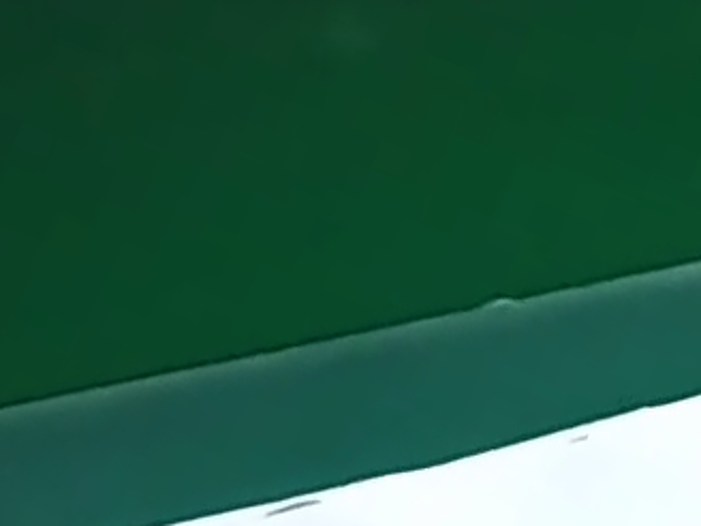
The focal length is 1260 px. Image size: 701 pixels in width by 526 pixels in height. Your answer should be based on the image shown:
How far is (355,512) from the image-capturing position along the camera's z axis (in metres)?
0.429

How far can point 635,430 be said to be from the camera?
437 millimetres

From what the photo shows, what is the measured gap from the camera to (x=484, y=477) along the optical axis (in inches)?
17.33

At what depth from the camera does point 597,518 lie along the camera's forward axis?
422 mm

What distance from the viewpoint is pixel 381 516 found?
0.428 meters
